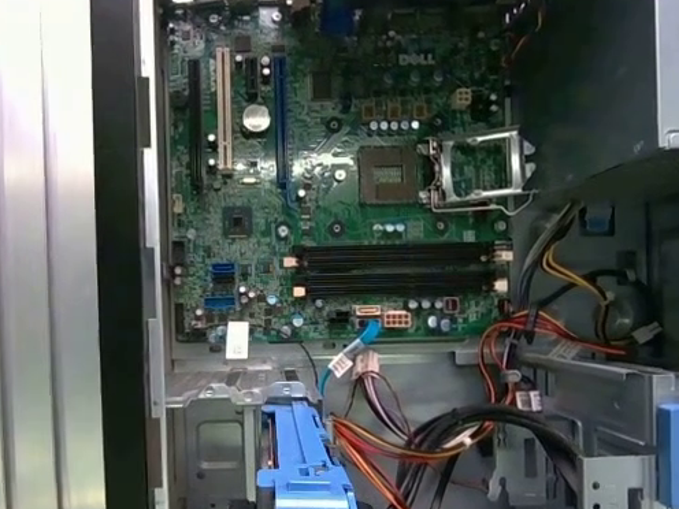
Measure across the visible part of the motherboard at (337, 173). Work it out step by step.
Real span ~ 21.8 cm
Endpoints: (336, 35), (340, 337)
Apparent span = sqrt((340 - 336)**2 + (337 - 35)**2) = 302 px
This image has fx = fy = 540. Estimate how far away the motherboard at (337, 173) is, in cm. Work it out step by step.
Distance = focal length * real span / apparent span = 540 * 21.8 / 302 = 39.0 cm
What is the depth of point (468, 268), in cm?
38.7
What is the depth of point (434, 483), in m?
0.404
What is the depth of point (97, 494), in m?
0.413
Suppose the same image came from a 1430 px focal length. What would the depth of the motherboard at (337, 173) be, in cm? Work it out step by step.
Distance = focal length * real span / apparent span = 1430 * 21.8 / 302 = 103.2 cm
